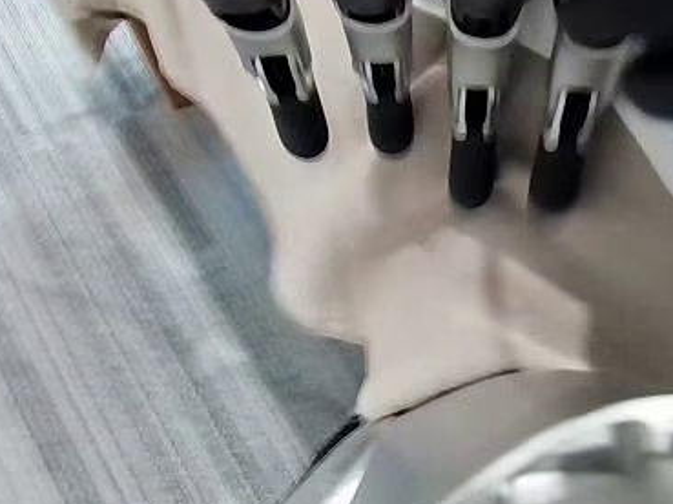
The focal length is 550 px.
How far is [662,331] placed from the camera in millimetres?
149

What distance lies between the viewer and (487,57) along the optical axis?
0.419ft

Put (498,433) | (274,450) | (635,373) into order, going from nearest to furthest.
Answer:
(498,433) → (635,373) → (274,450)

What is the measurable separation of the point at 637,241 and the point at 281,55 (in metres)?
0.11

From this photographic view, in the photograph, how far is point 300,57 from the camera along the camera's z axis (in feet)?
0.43

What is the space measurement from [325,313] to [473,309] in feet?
0.23

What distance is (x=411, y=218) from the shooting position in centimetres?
19.0

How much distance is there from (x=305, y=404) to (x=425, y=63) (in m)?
0.44

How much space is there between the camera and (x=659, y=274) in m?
0.15

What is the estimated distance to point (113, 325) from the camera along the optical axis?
60.0 cm

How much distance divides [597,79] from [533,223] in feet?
0.19

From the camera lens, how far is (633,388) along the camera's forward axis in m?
0.09

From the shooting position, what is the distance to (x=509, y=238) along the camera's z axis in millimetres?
170

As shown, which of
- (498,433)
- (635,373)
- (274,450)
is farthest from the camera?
(274,450)

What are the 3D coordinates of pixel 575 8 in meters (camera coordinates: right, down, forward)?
(0.029, -0.030, 0.064)

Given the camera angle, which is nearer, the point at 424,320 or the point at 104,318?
the point at 424,320

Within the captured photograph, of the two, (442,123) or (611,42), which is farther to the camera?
(442,123)

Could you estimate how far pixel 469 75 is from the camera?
13.4 centimetres

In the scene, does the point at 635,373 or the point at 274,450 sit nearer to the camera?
the point at 635,373

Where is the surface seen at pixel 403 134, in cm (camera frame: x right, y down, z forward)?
(2.1, -3.7, 17.2)

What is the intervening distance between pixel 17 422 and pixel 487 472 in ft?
1.94

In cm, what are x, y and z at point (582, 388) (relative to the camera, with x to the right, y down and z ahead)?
(4.8, 2.7, 10.2)

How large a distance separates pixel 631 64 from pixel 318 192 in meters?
0.15
